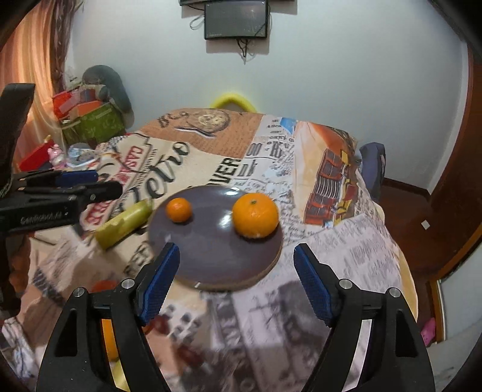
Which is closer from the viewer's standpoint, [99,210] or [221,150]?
[99,210]

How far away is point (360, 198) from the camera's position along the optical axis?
1.099 feet

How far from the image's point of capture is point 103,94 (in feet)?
3.365

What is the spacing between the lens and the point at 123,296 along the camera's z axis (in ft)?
0.202

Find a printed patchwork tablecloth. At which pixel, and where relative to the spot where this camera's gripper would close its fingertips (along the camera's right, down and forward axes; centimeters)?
(346, 251), offset (16.7, 4.1, 10.8)

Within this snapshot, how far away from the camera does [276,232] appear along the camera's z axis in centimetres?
26.6

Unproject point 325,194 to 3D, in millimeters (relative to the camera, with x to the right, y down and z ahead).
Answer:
(175, -10, 334)

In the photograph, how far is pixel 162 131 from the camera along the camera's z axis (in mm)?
478

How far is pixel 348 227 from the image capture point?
0.273 metres

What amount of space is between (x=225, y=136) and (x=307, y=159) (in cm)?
22.8

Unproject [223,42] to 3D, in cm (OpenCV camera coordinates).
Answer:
(-7.4, -101.4, 89.1)

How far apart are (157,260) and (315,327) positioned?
0.196 meters

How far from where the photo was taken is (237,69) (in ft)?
3.321

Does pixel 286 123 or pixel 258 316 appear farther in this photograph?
pixel 286 123

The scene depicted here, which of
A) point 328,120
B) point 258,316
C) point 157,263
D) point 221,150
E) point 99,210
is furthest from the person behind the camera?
point 328,120

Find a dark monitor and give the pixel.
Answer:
(237, 18)

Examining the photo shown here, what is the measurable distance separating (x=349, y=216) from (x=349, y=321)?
29.7cm

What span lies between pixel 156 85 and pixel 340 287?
155.3 cm

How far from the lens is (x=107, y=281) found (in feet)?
0.556
